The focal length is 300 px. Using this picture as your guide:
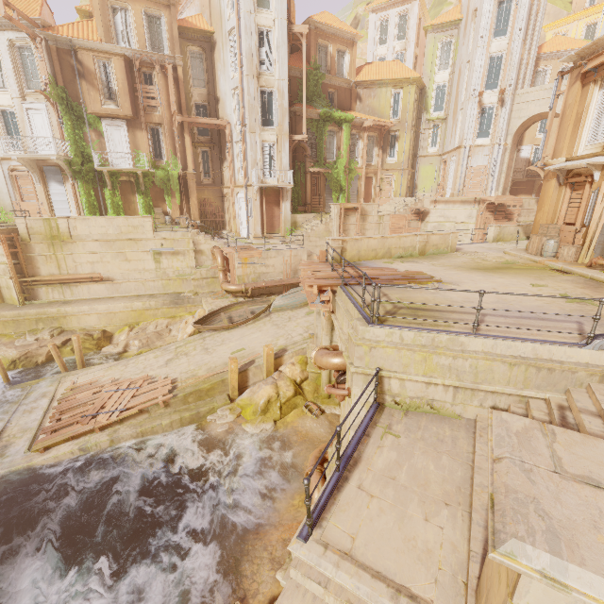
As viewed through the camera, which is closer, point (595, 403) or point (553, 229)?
point (595, 403)

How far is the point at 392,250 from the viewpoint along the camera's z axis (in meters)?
15.3

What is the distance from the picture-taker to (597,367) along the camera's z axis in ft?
19.1

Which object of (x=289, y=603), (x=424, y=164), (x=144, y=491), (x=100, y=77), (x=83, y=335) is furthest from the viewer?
(x=424, y=164)

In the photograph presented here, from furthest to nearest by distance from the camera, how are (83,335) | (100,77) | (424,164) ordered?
(424,164), (100,77), (83,335)

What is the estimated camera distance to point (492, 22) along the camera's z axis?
83.1 feet

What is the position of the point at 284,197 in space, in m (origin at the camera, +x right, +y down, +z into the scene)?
(-1.52, -9.10, 26.34)

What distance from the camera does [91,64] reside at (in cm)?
2167

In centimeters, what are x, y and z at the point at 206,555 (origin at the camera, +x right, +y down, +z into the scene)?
(-282, 745, 888)

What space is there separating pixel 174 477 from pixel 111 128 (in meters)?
25.4

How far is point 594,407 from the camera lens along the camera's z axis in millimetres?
5473

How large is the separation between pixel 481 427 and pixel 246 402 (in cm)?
1015

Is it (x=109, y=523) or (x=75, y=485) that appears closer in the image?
(x=109, y=523)

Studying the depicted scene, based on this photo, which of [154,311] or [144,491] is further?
[154,311]

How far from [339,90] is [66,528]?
125 ft

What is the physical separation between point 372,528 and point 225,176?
30.0m

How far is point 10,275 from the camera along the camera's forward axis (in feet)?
65.1

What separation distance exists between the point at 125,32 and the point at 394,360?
30.6m

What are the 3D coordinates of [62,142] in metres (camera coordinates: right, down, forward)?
(-17.29, -11.56, 21.83)

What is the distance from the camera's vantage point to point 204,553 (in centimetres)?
894

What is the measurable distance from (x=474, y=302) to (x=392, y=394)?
3.85m

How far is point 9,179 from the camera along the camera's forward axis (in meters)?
23.0

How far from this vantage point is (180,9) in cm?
2862
